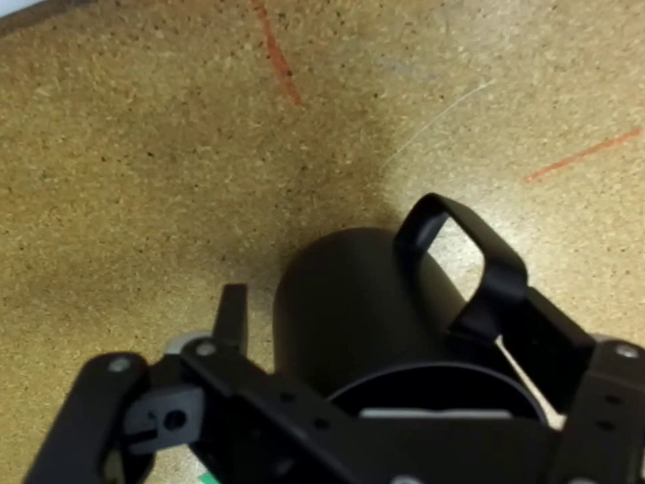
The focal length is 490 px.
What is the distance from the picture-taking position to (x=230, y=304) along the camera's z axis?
139 millimetres

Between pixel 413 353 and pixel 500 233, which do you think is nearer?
pixel 413 353

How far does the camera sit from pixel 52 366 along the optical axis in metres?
0.243

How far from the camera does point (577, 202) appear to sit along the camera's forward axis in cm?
23.4

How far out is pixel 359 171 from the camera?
0.700 ft

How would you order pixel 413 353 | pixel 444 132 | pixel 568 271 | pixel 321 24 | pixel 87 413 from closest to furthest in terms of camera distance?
pixel 87 413, pixel 413 353, pixel 321 24, pixel 444 132, pixel 568 271

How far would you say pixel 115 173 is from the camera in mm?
201

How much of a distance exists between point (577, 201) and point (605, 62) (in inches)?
2.37

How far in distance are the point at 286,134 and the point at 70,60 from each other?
0.283 ft

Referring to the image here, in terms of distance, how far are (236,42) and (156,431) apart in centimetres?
13.9

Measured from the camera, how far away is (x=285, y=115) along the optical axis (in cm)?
19.9

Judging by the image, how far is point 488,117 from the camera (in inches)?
8.26

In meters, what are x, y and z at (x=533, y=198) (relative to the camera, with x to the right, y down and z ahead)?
(0.095, -0.020, 0.230)

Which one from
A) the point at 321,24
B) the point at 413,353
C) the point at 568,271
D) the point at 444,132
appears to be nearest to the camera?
the point at 413,353

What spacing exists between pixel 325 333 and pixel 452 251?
106 mm

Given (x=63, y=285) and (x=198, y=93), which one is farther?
(x=63, y=285)

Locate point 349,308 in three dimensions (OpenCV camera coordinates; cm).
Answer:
(0.9, 2.2, 16.2)

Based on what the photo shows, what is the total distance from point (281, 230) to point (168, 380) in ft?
0.390

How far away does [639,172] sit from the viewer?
0.230m

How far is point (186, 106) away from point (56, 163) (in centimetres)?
6.0

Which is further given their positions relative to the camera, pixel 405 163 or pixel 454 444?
pixel 405 163

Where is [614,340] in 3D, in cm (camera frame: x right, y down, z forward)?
(7.2, 2.5, 12.8)

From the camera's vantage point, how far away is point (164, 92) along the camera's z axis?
0.619 feet
